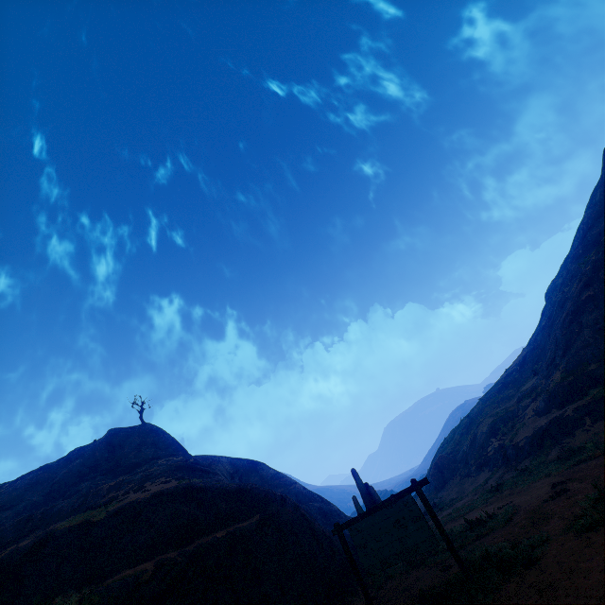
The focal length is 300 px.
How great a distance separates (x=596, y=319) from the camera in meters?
21.6

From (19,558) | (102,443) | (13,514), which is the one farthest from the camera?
(102,443)

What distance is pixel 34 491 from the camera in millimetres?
28250

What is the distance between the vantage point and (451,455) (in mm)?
37188

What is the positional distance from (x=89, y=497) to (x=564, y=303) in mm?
44683

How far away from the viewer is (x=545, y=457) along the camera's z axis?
1750 cm

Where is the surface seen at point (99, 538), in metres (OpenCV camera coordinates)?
(-8.08, 9.39, 12.05)

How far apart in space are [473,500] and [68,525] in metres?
22.1

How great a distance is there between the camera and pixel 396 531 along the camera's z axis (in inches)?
307

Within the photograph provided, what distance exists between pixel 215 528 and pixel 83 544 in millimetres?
4995

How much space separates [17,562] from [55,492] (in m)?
18.8

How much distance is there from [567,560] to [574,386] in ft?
63.2

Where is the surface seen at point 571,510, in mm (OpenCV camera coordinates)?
(7217, 5593, 8117)

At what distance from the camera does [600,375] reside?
61.2 feet

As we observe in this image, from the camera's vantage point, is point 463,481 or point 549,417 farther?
point 463,481

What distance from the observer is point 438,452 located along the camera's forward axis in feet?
157

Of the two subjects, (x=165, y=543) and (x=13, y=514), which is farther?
(x=13, y=514)

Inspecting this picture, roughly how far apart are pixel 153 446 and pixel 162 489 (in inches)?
825

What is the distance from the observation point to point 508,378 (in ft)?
132

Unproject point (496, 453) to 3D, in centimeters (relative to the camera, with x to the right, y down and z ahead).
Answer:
(1669, 1295, 2598)

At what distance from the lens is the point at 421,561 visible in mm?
10953

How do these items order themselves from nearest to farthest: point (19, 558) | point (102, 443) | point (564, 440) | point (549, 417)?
1. point (19, 558)
2. point (564, 440)
3. point (549, 417)
4. point (102, 443)
